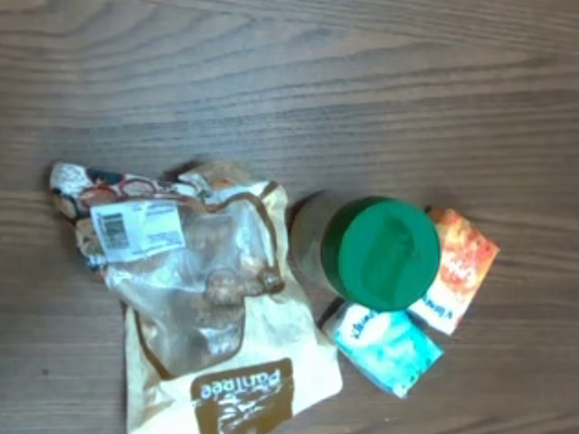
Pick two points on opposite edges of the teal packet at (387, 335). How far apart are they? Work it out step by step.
True span ≈ 4.9 cm
Opposite edges: (356, 367), (407, 317)
Span in pixels = sqrt((407 - 356)^2 + (367 - 317)^2) = 71 px
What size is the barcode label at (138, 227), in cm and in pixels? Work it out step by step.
True span ≈ 4.7 cm
Opposite edges: (99, 236), (178, 220)
Span in pixels = sqrt((178 - 99)^2 + (236 - 220)^2) = 81 px
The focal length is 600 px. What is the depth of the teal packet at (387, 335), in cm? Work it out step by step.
Distance = focal length * true span / span in pixels = 600 * 4.9 / 71 = 41.4 cm
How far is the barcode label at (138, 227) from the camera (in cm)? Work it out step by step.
Distance = focal length * true span / span in pixels = 600 * 4.7 / 81 = 34.8 cm
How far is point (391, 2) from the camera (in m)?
0.42
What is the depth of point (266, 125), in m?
0.40
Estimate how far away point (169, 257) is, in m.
0.36
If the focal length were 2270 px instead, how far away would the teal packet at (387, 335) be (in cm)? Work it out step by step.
Distance = focal length * true span / span in pixels = 2270 * 4.9 / 71 = 156.7 cm
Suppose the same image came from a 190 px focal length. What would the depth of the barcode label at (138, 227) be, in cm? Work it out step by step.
Distance = focal length * true span / span in pixels = 190 * 4.7 / 81 = 11.0 cm
